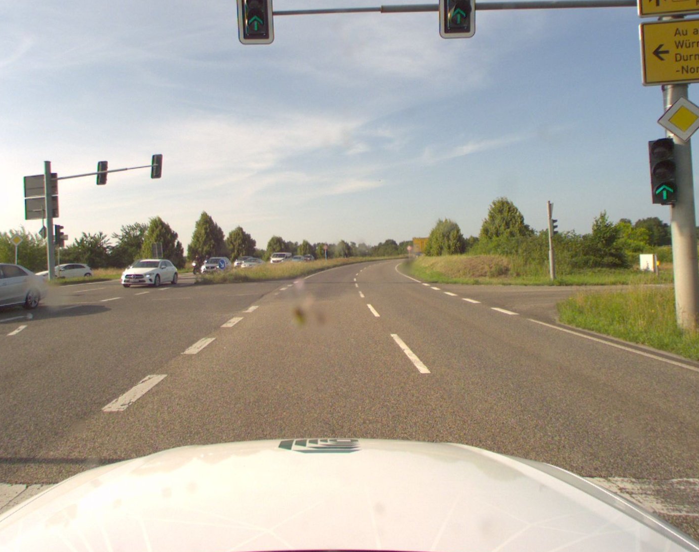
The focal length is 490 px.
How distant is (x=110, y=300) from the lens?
1764 centimetres

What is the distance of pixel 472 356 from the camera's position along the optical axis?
296 inches

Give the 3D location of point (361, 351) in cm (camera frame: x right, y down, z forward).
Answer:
(16, 116, 774)

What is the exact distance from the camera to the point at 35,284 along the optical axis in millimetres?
14588

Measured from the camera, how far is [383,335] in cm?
952

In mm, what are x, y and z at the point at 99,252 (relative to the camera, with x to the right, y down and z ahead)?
(-38575, -3606, 71793)

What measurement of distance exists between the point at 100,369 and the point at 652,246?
80.9 metres

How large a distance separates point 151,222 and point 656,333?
67.0 metres

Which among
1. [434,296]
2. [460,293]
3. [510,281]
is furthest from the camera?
[510,281]

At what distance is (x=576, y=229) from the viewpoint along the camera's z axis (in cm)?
3251

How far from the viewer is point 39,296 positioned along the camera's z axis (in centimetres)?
1500

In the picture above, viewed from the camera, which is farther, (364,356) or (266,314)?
(266,314)

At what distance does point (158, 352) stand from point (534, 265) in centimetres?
2586

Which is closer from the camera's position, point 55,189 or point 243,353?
point 243,353

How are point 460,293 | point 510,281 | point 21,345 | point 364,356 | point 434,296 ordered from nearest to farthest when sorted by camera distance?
point 364,356 < point 21,345 < point 434,296 < point 460,293 < point 510,281

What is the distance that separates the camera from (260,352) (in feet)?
25.3

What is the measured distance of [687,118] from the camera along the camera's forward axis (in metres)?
8.95

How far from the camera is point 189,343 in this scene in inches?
336

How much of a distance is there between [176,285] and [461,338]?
20083 mm

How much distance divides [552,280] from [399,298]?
1054cm

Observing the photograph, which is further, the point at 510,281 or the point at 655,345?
the point at 510,281

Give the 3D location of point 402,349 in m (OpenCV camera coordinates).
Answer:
(0.82, 1.16, 7.99)

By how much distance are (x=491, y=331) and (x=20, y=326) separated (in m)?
10.3
